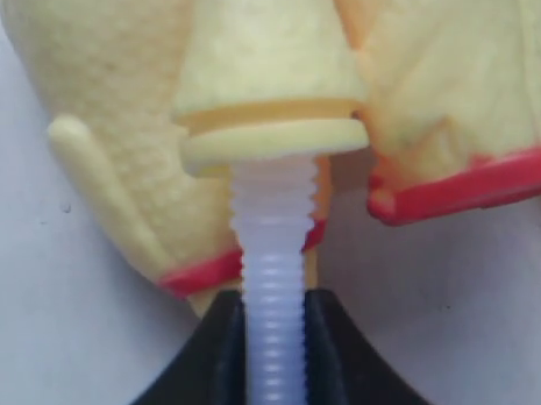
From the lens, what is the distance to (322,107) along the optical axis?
10.4 centimetres

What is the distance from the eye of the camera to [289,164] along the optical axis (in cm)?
11.0

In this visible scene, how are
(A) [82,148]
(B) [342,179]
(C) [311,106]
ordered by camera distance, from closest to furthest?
(C) [311,106]
(A) [82,148]
(B) [342,179]

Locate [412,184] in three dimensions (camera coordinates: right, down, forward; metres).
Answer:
(0.032, -0.004, 0.128)

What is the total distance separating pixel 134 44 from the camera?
0.445ft

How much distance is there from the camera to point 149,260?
0.16m

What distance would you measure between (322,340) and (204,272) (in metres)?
0.06

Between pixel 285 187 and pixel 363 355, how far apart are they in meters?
0.04

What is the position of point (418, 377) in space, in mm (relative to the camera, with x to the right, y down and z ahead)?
(52, 62, 207)

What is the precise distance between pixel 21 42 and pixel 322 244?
117 mm

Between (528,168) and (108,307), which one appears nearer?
(528,168)

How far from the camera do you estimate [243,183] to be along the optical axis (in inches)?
4.33

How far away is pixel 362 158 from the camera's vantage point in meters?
0.21

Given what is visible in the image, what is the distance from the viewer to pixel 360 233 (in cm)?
21.0

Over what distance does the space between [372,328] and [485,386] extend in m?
0.05

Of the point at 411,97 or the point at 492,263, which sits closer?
the point at 411,97

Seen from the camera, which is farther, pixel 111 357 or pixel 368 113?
pixel 111 357

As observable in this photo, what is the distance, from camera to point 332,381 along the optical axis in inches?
3.27

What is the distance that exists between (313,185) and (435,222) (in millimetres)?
117

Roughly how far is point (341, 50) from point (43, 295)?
0.14 m

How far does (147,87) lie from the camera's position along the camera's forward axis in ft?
0.46

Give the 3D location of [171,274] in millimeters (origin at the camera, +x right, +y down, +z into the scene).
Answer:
(-26, 19, 155)

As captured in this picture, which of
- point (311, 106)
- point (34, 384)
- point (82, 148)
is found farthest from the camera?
point (34, 384)
